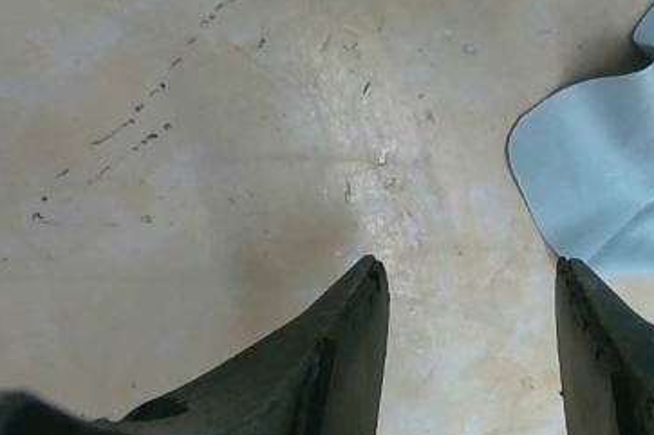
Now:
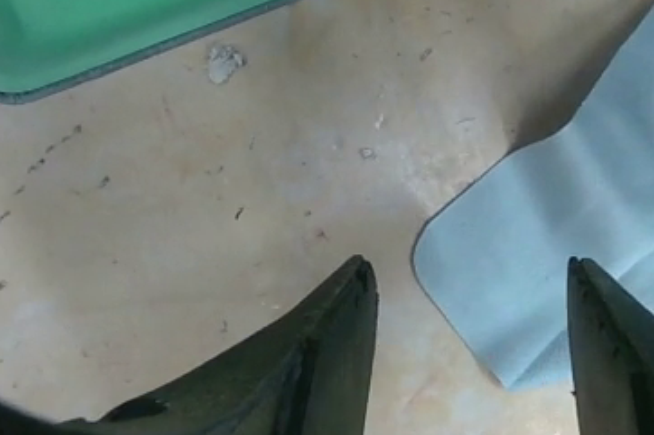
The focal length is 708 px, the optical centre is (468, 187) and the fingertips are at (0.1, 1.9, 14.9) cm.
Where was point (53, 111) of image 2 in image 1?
out of view
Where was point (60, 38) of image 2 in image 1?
out of view
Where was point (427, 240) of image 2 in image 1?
[515, 133]
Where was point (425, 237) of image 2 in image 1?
[514, 130]
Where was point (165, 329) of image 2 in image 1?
[299, 186]
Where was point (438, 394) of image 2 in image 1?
[514, 276]
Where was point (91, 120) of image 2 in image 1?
out of view
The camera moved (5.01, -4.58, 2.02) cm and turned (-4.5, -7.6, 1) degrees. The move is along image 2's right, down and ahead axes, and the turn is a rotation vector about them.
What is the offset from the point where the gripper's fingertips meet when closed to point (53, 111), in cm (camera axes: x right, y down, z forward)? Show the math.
In image 1: out of view, so can't triangulate
Estimated depth ≈ 14.4 cm
Right of the camera = (x − centre x) × depth / focal length = (53 − 468) × 14.4 / 708 = -8.4 cm
Down from the camera = (y − centre y) × depth / focal length = (111 − 187) × 14.4 / 708 = -1.5 cm
Offset = (right, down, depth) − fingertips = (-8.4, -1.5, 14.4) − (0.1, 1.9, 14.9) = (-8.5, -3.4, -0.5) cm
Is that point where the fingertips would close? no
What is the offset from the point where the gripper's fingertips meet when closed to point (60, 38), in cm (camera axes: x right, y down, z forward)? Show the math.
In image 1: out of view, so can't triangulate
Estimated depth ≈ 14.1 cm
Right of the camera = (x − centre x) × depth / focal length = (60 − 468) × 14.1 / 708 = -8.1 cm
Down from the camera = (y − centre y) × depth / focal length = (38 − 187) × 14.1 / 708 = -3.0 cm
Offset = (right, down, depth) − fingertips = (-8.1, -3.0, 14.1) − (0.1, 1.9, 14.9) = (-8.2, -4.9, -0.8) cm
Is that point where the fingertips would close? no
